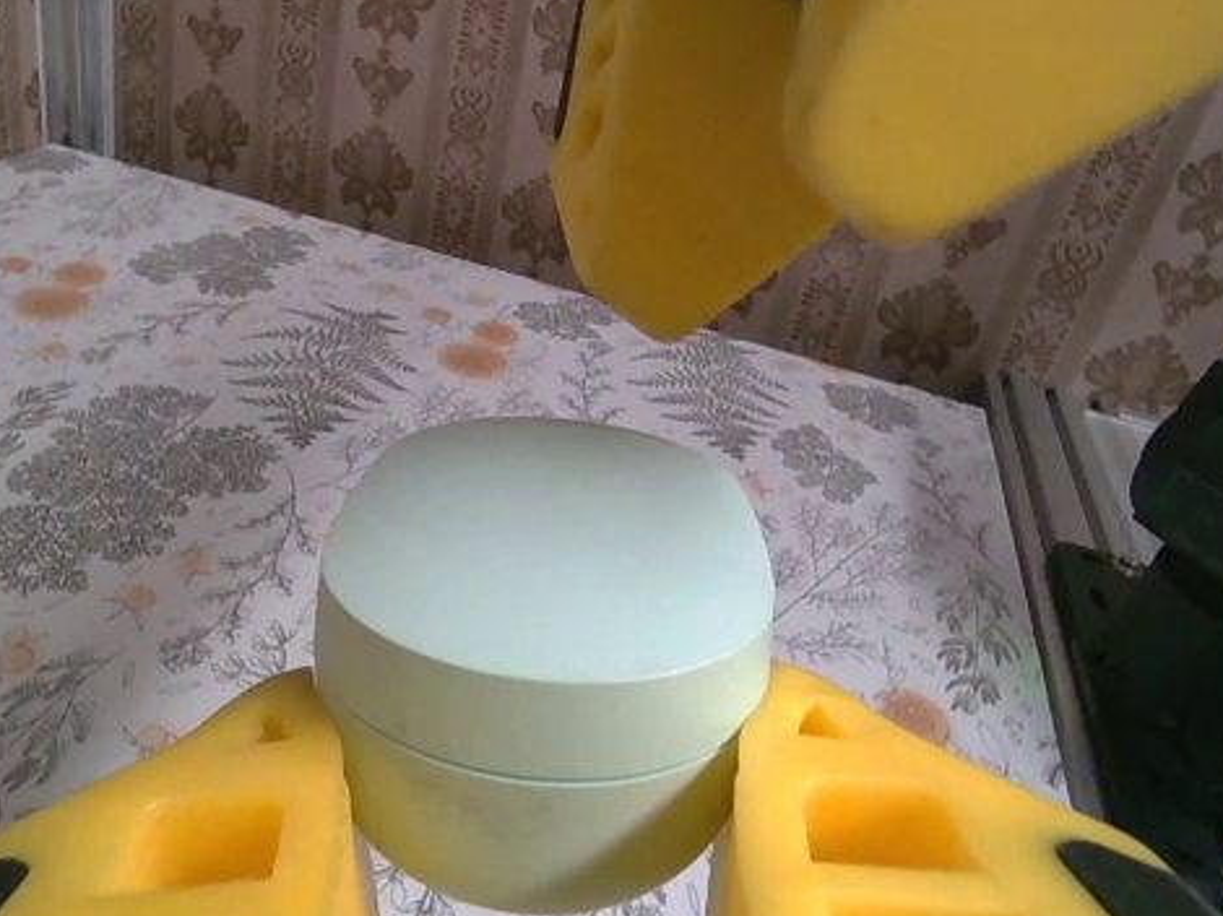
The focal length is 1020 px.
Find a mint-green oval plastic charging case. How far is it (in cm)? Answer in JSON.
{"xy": [547, 592], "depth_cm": 7.7}
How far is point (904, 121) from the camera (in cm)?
7.8
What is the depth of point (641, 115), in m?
0.129
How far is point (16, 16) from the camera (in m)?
0.759
